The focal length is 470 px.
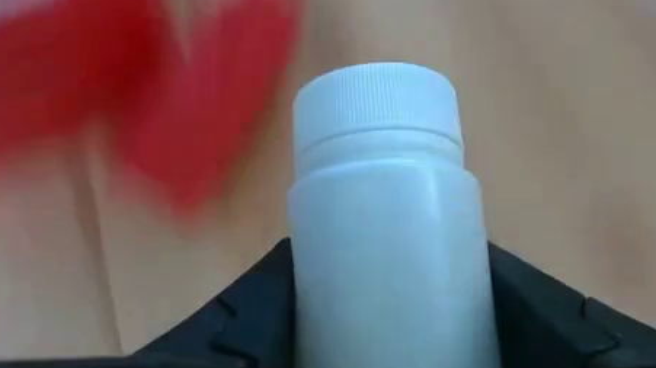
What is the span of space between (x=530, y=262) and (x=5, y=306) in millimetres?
188

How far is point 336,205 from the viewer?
0.081 meters

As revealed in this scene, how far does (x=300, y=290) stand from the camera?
0.276 ft

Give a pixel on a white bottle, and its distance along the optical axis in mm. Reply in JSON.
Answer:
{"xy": [386, 287], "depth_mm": 76}

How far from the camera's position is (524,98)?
0.602 feet

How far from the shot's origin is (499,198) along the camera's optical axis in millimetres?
171

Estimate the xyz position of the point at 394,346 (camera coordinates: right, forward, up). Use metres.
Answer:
(0.011, 0.074, -0.026)

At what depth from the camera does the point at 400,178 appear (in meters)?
0.080

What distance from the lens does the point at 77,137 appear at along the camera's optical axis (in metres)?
0.197

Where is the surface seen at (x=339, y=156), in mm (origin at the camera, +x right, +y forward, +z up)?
(2, 85, 5)

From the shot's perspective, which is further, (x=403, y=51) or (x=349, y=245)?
(x=403, y=51)

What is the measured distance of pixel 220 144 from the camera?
0.190 m

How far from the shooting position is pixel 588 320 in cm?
6.5

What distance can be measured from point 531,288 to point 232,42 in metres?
0.168

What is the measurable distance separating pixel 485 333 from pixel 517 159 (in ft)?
0.369

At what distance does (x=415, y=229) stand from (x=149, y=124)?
0.490ft

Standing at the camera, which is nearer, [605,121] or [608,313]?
[608,313]
